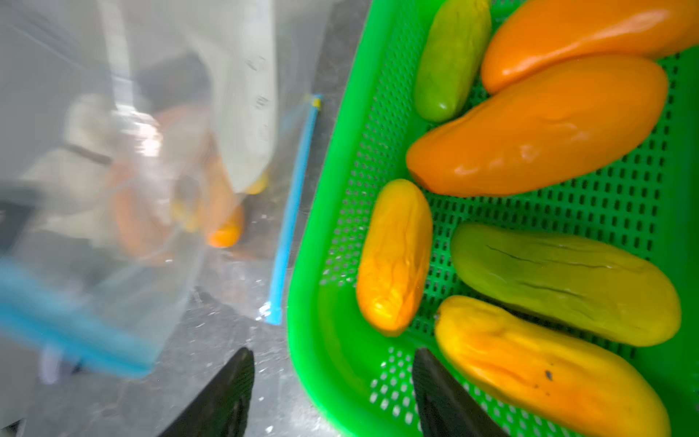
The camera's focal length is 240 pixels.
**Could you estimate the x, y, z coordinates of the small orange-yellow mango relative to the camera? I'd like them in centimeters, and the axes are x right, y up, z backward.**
[4.4, -2.8, -18.9]

